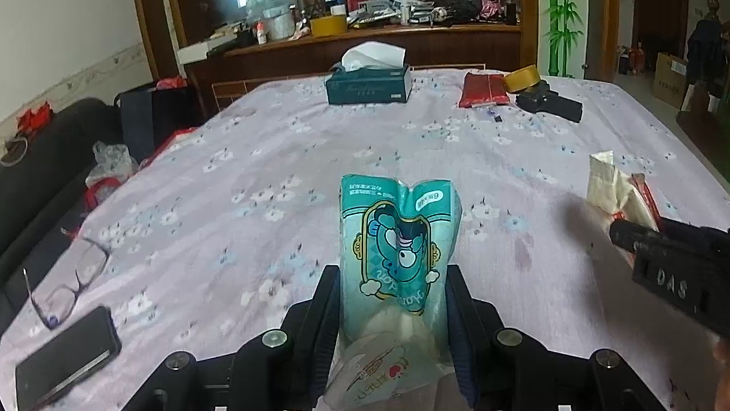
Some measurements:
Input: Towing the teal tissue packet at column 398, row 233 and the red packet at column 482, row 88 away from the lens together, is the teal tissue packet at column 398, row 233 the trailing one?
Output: yes
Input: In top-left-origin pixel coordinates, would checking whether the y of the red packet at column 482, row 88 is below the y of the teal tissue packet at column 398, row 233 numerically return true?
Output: yes
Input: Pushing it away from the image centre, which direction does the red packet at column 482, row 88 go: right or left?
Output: right
